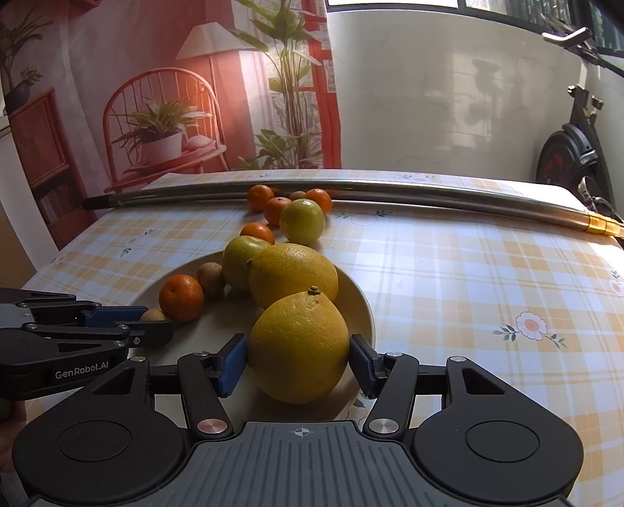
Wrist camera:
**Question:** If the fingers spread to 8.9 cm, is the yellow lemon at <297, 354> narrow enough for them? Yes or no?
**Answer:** Yes.

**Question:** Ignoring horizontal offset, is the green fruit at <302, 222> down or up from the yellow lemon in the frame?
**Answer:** up

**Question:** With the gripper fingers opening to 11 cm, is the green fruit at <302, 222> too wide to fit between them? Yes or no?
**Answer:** No.

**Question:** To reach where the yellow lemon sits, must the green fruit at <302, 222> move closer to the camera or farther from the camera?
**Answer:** closer

